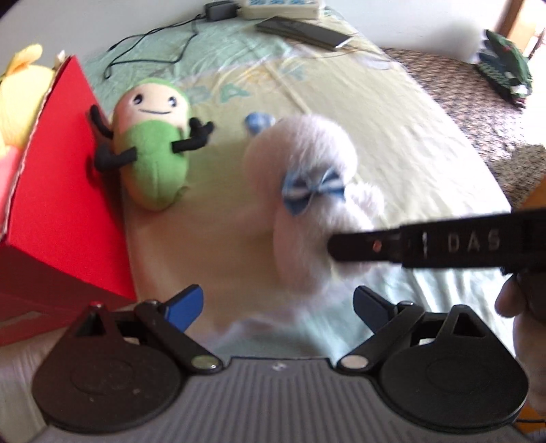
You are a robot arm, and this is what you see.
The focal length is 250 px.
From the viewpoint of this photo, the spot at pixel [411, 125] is 0.263 metres away.
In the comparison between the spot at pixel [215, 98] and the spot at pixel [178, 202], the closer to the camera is the spot at pixel [178, 202].
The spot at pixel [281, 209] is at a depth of 0.161 metres.
